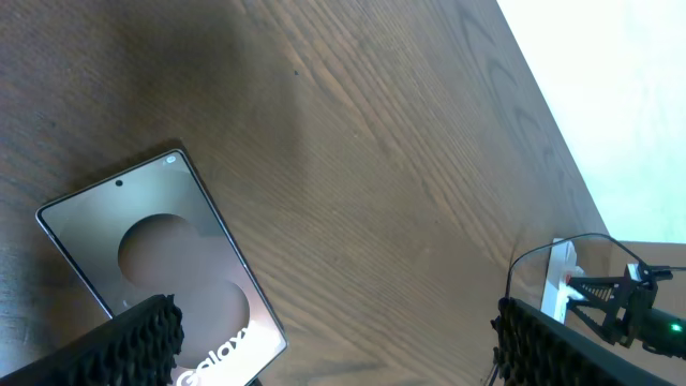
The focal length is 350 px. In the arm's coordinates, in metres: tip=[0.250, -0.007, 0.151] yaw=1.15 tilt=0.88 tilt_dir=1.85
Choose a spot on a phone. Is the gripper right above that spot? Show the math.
Phone: pixel (136, 229)
Where the gripper would land: (167, 260)
Error right in the picture ≈ -0.019 m
Error up in the picture ≈ 0.018 m
Picture right, in the arm's axes = (cos(yaw), sin(yaw)) = (cos(1.15), sin(1.15)) = (0.408, 0.913)
Picture up, in the arm's axes = (-sin(yaw), cos(yaw)) = (-0.913, 0.408)
Move = error right × picture right + error up × picture up = -0.019 × (0.408, 0.913) + 0.018 × (-0.913, 0.408) = (-0.024, -0.010) m
Goal = tip + move = (0.250, -0.007) + (-0.024, -0.010) = (0.226, -0.017) m
Length of the move = √((-0.024)² + (-0.010)²) = 0.026 m
Lined up (within 0.02 m)? 0.026 ≥ 0.02, so no
